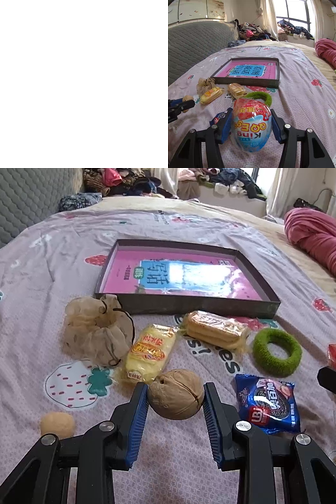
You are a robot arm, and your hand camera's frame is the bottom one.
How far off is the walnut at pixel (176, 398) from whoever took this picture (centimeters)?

10.0

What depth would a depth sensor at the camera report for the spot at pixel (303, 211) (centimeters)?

68.7

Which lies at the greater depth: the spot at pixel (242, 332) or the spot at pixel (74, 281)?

spot at pixel (74, 281)

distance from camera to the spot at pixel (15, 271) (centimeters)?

33.1

